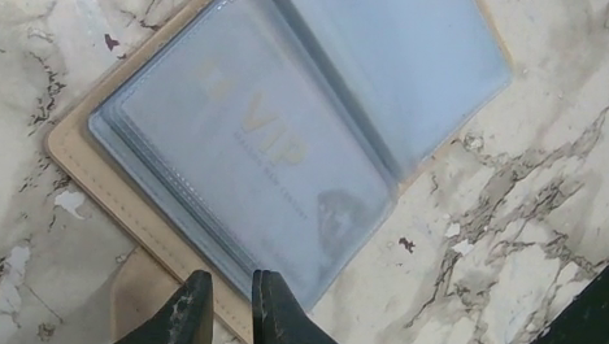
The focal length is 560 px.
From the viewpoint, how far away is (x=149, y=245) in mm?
166

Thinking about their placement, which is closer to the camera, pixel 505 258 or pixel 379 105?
pixel 379 105

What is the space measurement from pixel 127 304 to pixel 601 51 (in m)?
0.252

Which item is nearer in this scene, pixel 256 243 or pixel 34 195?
pixel 34 195

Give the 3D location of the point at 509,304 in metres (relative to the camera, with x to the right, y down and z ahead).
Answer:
(0.097, 0.063, 0.269)

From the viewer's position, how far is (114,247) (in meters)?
0.163

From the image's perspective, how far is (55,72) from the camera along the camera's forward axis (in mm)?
150

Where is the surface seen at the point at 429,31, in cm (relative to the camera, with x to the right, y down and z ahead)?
(4.4, -5.0, 20.9)

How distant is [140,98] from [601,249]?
10.35 inches

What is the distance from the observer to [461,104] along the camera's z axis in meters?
0.218

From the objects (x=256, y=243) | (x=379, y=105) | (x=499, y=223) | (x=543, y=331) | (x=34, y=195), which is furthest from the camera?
(x=543, y=331)

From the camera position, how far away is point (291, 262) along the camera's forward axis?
184mm

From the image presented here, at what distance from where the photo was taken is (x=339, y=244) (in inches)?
7.65

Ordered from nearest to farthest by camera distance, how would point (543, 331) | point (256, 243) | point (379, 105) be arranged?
point (256, 243)
point (379, 105)
point (543, 331)

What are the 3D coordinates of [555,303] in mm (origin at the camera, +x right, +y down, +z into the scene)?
(126, 67, 289)

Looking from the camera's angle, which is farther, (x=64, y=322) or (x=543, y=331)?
(x=543, y=331)

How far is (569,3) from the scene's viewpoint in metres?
0.270

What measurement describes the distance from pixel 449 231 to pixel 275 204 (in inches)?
3.73

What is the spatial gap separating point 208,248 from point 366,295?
0.250 ft

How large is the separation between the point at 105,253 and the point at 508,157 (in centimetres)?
17.9

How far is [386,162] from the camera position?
0.676ft

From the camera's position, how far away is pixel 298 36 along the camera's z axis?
18.0 centimetres

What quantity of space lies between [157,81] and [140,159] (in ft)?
0.072
